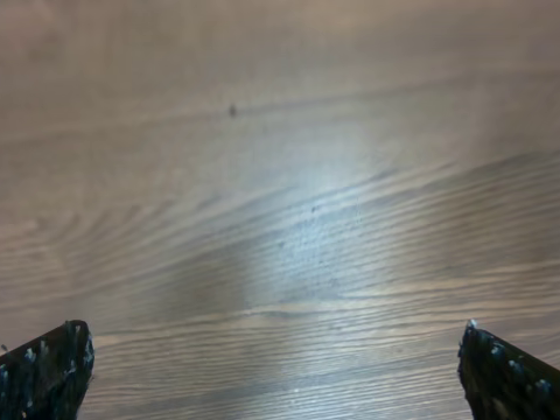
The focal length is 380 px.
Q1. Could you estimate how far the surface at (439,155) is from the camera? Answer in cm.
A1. Its depth is about 41.3 cm.

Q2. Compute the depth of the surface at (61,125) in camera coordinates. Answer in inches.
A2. The depth is 15.8 in.

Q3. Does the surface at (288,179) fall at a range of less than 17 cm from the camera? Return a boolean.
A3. False

